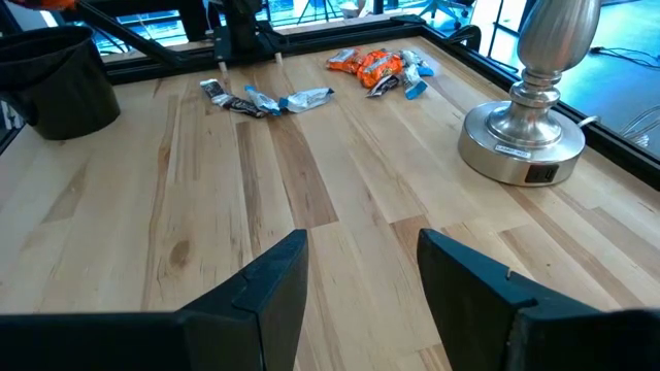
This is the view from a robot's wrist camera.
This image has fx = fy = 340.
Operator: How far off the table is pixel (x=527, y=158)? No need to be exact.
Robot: It's 33 millimetres up.
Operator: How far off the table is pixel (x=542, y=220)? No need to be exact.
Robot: It's 0 millimetres up.
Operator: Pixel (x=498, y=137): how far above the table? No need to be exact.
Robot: It's 35 millimetres up.
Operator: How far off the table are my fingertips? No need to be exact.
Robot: I'd estimate 161 millimetres.
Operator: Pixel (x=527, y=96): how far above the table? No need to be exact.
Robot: It's 79 millimetres up.
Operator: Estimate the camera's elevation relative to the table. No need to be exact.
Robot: It's 249 millimetres up.
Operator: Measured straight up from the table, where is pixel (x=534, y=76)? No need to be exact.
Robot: Its height is 100 millimetres.
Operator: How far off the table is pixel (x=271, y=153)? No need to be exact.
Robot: Its height is 0 millimetres.
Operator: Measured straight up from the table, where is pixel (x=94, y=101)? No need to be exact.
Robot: It's 40 millimetres up.
